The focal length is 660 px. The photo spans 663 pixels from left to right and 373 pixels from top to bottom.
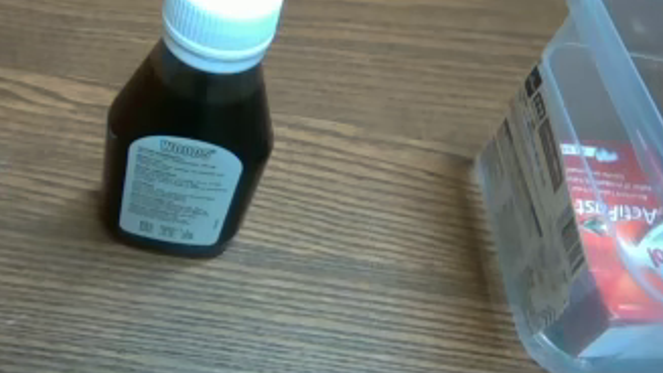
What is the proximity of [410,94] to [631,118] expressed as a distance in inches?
5.37

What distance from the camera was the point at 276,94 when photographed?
305 mm

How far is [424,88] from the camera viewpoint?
34.3 centimetres

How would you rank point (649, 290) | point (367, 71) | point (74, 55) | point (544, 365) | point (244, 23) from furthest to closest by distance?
point (367, 71), point (74, 55), point (544, 365), point (649, 290), point (244, 23)

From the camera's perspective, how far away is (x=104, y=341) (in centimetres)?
20.9

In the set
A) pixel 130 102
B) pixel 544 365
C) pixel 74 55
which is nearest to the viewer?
pixel 130 102

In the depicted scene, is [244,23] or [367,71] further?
[367,71]

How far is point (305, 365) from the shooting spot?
0.229 metres

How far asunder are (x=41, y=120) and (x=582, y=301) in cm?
20.8

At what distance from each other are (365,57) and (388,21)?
0.037m

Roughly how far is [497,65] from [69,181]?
239mm

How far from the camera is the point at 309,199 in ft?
0.898

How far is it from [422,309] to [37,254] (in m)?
0.145

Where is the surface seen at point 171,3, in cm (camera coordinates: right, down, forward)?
(-4.0, -4.6, 15.9)

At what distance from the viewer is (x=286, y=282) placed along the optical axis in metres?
0.246

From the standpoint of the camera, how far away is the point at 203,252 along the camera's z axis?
0.234 m

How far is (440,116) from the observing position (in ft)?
1.094

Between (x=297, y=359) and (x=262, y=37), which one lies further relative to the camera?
(x=297, y=359)

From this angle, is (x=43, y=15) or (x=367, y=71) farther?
(x=367, y=71)

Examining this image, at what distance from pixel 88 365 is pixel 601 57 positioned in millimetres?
194

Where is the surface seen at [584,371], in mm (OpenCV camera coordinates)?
(90, 67, 252)

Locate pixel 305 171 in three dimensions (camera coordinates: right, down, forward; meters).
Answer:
(-0.012, -0.007, 0.282)

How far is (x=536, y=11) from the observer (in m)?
0.422
